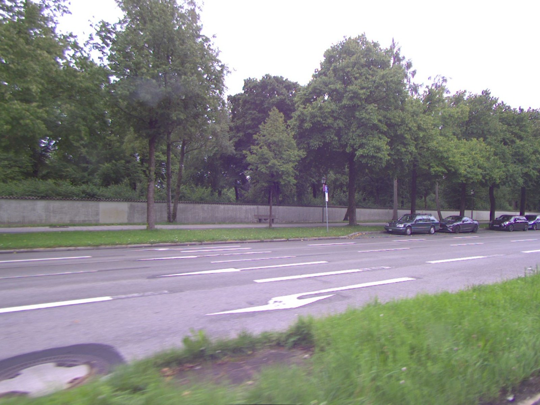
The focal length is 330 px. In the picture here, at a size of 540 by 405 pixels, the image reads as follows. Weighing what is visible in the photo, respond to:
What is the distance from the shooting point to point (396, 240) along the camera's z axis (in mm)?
16260

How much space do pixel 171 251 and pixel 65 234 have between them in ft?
21.1

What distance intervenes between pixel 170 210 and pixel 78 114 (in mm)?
11237

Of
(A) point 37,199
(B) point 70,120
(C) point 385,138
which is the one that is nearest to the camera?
(B) point 70,120

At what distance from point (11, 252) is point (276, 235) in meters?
11.5

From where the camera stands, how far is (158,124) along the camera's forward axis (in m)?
17.0

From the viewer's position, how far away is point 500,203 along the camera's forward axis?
212ft

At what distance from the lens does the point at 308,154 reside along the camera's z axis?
78.7 feet

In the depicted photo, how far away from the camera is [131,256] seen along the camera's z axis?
32.3 feet

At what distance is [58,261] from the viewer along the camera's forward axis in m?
8.93

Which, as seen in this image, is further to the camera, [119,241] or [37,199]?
[37,199]

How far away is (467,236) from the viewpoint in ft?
62.6

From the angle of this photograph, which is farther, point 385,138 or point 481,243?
point 385,138

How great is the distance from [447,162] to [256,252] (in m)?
20.1

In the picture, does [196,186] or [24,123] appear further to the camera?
[196,186]

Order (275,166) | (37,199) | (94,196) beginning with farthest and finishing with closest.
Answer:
(94,196) > (37,199) > (275,166)

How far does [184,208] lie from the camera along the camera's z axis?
2997cm

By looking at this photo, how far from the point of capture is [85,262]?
8.79 metres

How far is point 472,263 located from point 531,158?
33386 mm

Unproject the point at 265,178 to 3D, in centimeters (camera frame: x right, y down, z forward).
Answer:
(-33, -157, 2299)

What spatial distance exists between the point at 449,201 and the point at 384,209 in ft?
63.5

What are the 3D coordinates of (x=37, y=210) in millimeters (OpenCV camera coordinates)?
(-16916, 534, 24020)

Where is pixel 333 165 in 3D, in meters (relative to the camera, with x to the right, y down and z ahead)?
(5.88, -3.28, 30.77)
